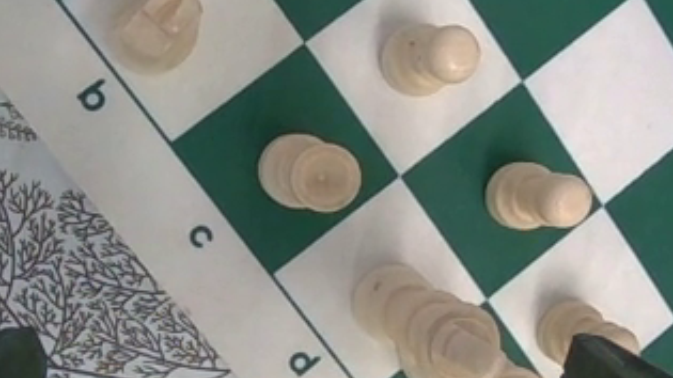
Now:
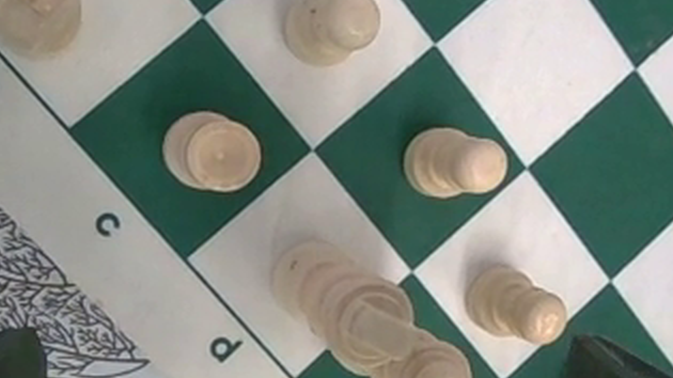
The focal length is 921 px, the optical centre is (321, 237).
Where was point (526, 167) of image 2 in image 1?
[602, 205]
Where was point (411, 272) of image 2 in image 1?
[486, 299]
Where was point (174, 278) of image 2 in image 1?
[259, 292]
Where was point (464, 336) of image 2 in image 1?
[533, 365]
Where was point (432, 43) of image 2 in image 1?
[520, 80]
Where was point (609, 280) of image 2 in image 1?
out of view
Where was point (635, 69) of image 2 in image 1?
out of view
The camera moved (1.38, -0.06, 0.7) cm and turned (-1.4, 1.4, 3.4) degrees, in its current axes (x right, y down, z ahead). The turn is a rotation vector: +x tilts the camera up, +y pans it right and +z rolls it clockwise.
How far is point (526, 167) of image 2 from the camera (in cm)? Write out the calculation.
Same point in image 1: (602, 205)
Lens distortion: small
With the camera's turn undone = (602, 205) rotated by (1.4, -1.4, -3.4) degrees = (575, 167)
Disparity in x = 575 − 526 = 49 px
Pixels from centre = 575 − 321 = 254 px
Depth = (focal length × move right − pixels from centre × move ahead) / disparity = (921 × 1.38 − 254 × 0.7) / 49 = (1270.98 − 177.8) / 49 = 1093.18 / 49 = 22.3 cm
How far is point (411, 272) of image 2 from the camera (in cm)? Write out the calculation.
Same point in image 1: (486, 299)
Lens distortion: small
With the camera's turn undone = (486, 299) rotated by (1.4, -1.4, -3.4) degrees = (465, 267)
Disparity in x = 465 − 411 = 54 px
Pixels from centre = 465 − 321 = 144 px
Depth = (focal length × move right − pixels from centre × move ahead) / disparity = (921 × 1.38 − 144 × 0.7) / 54 = (1270.98 − 100.8) / 54 = 1170.18 / 54 = 21.7 cm
